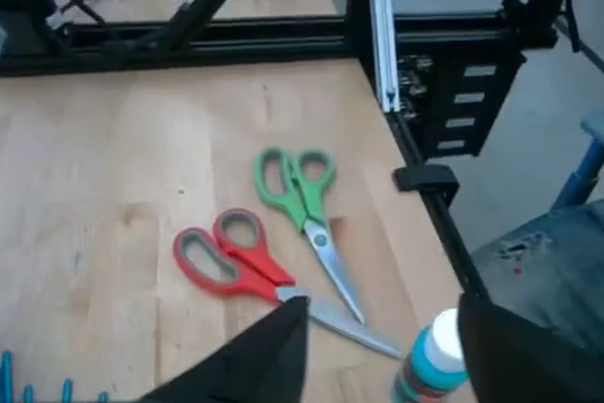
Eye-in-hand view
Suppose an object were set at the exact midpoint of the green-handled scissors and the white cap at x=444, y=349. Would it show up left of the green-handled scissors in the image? no
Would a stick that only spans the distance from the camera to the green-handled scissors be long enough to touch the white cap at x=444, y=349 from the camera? yes
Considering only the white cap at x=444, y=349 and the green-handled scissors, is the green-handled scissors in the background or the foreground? the background
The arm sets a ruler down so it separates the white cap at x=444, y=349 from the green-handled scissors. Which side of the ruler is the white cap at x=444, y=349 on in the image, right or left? right
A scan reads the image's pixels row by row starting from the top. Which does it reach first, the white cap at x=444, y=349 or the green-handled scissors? the green-handled scissors
